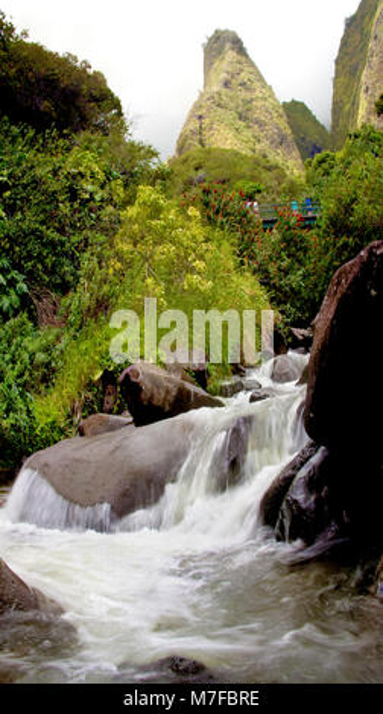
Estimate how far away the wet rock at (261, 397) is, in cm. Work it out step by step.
Edges: (248, 399), (273, 393)
True span ≈ 36.8 cm
Span in pixels = √((273 - 248)² + (399 - 393)²) = 26 px
Focal length ≈ 560 px
Depth = focal length · true span / span in pixels = 560 · 36.8 / 26 = 792.6 cm
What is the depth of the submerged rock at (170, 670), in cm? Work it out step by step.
Edges: (127, 669), (210, 669)
True span ≈ 34.9 cm
Span in pixels = 210 - 127 = 83 px
Depth = focal length · true span / span in pixels = 560 · 34.9 / 83 = 235.5 cm
